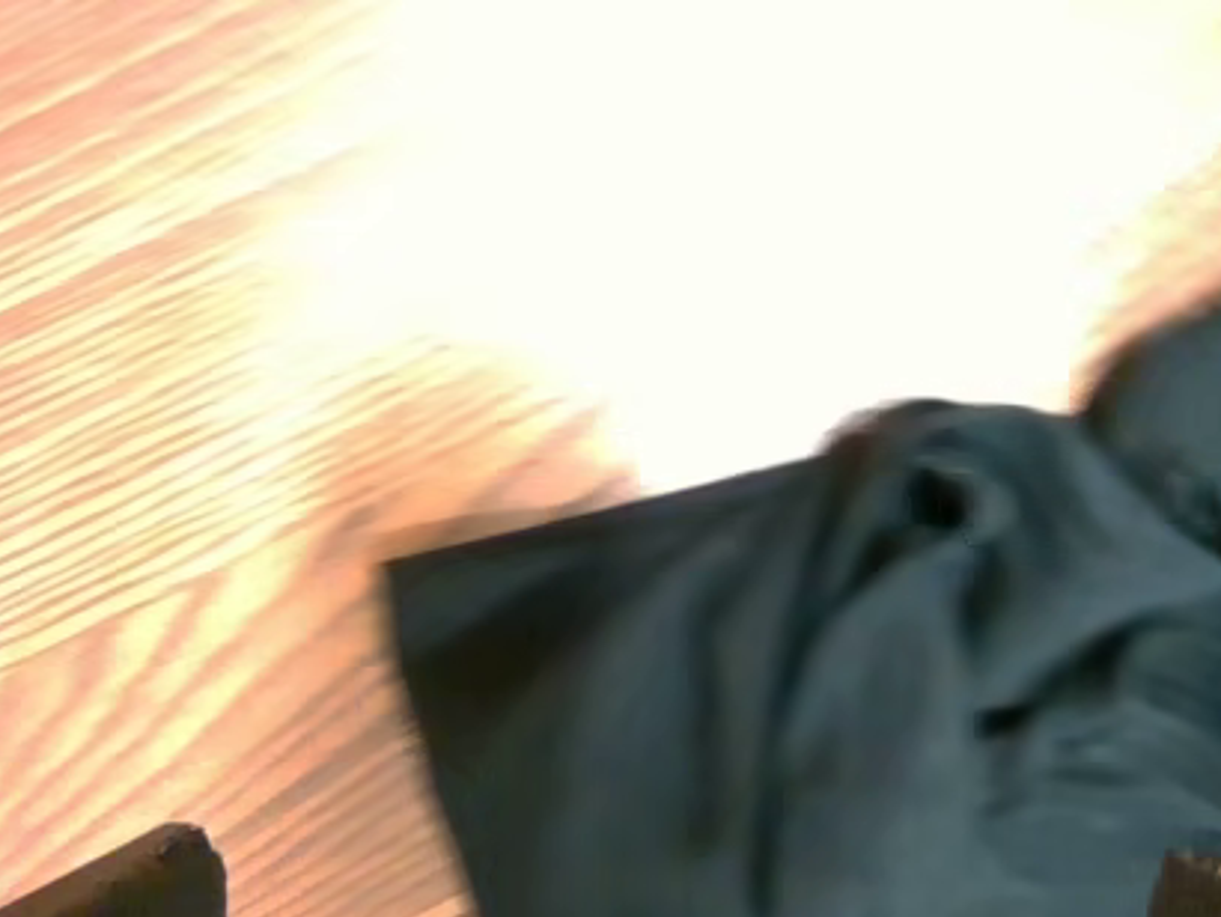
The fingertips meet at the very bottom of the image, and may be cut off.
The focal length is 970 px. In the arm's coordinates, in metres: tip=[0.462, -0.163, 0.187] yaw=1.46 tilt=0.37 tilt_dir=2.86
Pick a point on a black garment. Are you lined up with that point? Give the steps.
Black garment: pixel (844, 701)
Going straight down, the gripper lands at: (647, 612)
Error right in the picture: about 0.048 m
Error up in the picture: about -0.020 m
Picture right, in the arm's axes = (cos(yaw), sin(yaw)) = (cos(1.46), sin(1.46)) = (0.111, 0.994)
Picture up, in the arm's axes = (-sin(yaw), cos(yaw)) = (-0.994, 0.111)
Move = error right * picture right + error up * picture up = 0.048 * (0.111, 0.994) + (-0.020) * (-0.994, 0.111) = (0.025, 0.045) m
Target = tip + move = (0.462, -0.163) + (0.025, 0.045) = (0.487, -0.118) m
Distance to move = sqrt(0.025^2 + 0.045^2) = 0.051 m
Lined up (within 0.02 m)? 0.051 >= 0.02, so no
